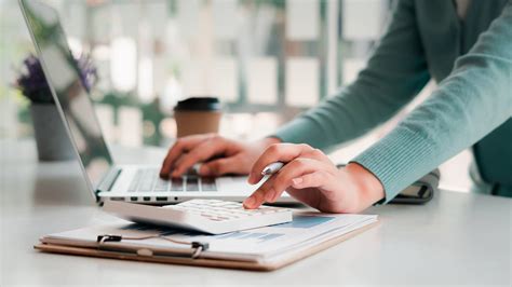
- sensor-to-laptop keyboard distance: 5 ft.
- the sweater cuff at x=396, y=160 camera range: 5 ft.
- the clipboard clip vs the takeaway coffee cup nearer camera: The clipboard clip.
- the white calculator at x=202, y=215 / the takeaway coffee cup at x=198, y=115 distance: 2 ft.
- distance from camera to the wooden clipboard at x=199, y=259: 4 ft.
